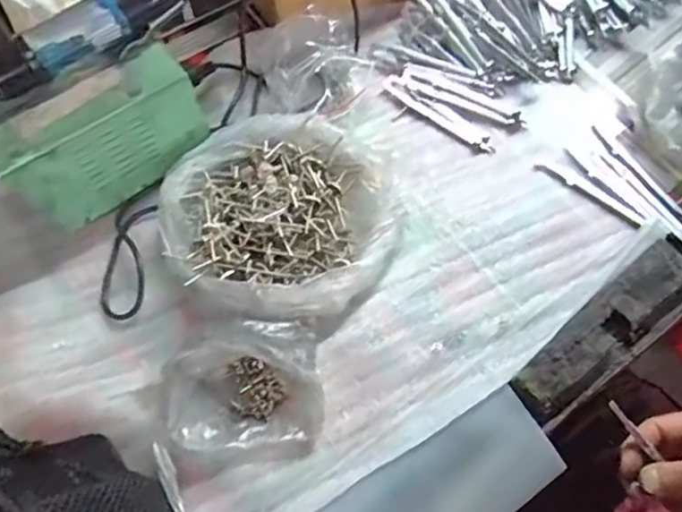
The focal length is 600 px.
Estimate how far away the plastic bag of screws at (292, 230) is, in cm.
50.2
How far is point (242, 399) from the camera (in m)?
0.42
